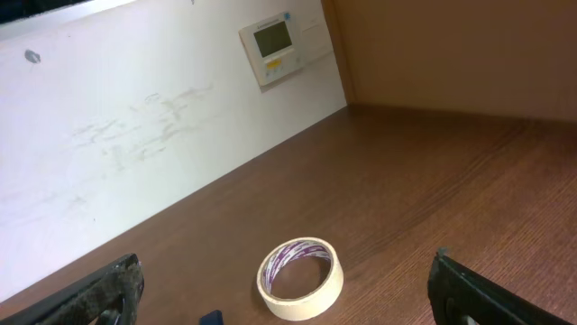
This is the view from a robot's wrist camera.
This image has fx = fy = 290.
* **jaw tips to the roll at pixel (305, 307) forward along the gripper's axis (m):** 0.120
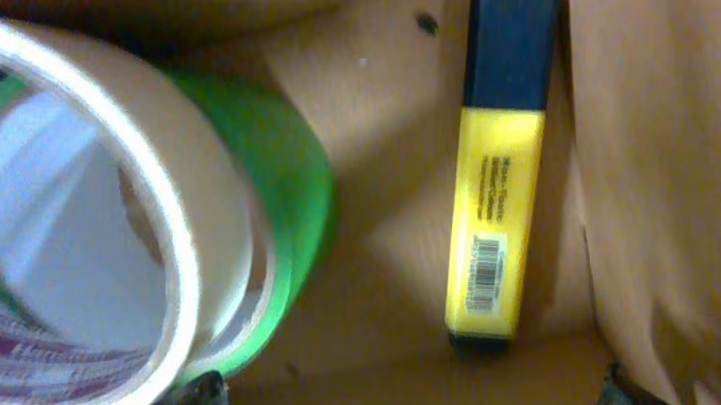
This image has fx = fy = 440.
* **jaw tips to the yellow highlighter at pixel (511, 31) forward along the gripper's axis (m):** 0.065
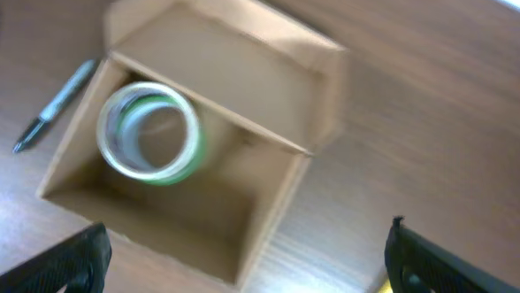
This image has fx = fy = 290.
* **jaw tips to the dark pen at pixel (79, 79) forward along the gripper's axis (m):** 0.259
